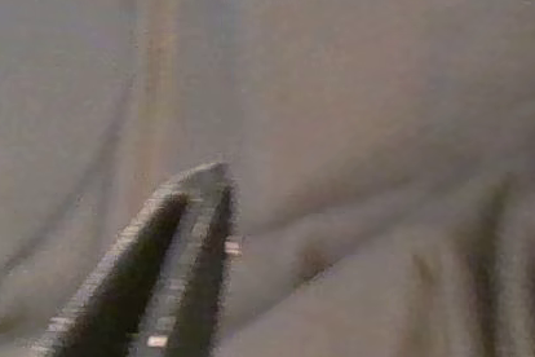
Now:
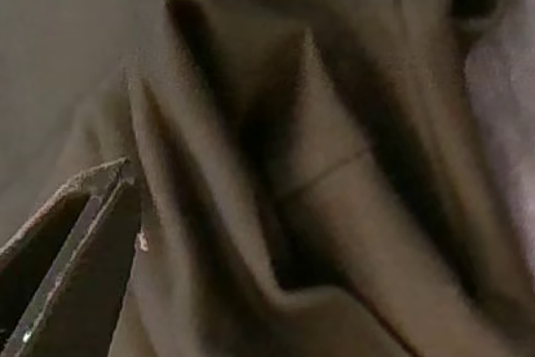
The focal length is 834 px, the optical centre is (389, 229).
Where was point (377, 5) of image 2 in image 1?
out of view
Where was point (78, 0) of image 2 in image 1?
[354, 71]
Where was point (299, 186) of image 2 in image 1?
out of view
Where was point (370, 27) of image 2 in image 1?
out of view
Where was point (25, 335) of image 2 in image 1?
on the gripper
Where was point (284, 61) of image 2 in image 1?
out of view
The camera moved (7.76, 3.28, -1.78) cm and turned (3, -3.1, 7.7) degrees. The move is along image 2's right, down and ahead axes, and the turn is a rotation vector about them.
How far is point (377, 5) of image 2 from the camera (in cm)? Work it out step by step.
Same point in image 1: out of view, so can't triangulate
Estimated depth: about 14.6 cm
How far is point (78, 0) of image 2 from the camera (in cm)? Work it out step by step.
Same point in image 1: (354, 71)
Lens distortion: small
Corrected for the turn = (354, 71) rotated by (-3, 3.1, -7.7) degrees = (381, 119)
Parallax in x = 381 - 78 = 303 px
Pixels from centre = 381 - 389 = -8 px
Depth = (focal length * move right - pixels from centre * move ahead) / parallax = (834 * 7.76 - (-8) * (-1.78)) / 303 = (6471.84 - 14.24) / 303 = 6457.6 / 303 = 21.3 cm
